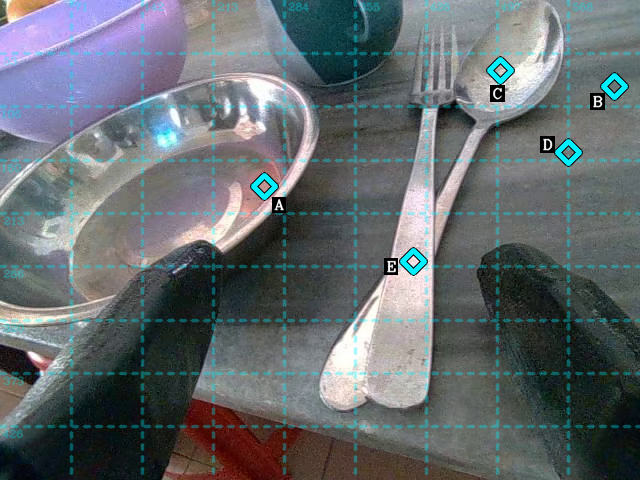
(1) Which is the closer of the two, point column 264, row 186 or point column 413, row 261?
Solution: Point column 413, row 261, by the look of it.
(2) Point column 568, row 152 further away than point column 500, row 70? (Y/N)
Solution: N
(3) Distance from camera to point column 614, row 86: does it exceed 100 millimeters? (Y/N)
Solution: Y
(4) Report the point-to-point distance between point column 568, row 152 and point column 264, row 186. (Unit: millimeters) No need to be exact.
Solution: ~114 millimeters
